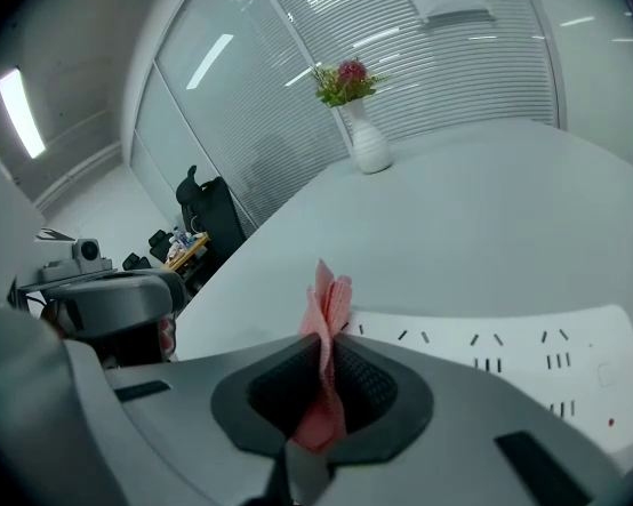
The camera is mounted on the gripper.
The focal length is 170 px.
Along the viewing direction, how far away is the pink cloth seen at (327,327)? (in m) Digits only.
0.097
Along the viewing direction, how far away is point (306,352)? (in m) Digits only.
0.087
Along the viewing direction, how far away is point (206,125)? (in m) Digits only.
1.093
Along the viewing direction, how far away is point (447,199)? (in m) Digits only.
0.213
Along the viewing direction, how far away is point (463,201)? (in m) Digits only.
0.191
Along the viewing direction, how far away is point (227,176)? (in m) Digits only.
1.404
